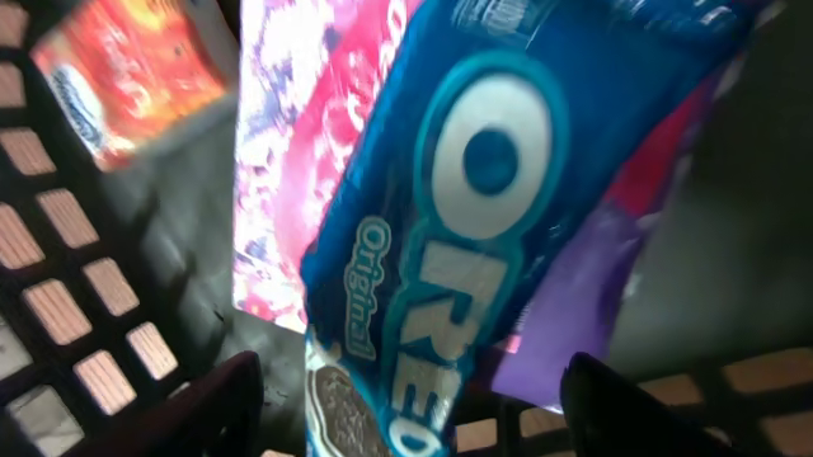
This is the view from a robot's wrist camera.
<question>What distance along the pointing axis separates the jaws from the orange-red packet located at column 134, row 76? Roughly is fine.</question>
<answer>~3 inches.</answer>
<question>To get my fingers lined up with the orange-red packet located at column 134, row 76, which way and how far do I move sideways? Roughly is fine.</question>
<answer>Left 4 inches.</answer>
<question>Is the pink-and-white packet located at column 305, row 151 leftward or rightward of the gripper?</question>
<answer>Left.</answer>
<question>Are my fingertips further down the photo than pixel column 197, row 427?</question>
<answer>No.</answer>
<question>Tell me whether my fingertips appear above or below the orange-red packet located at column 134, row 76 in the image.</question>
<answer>Below.</answer>
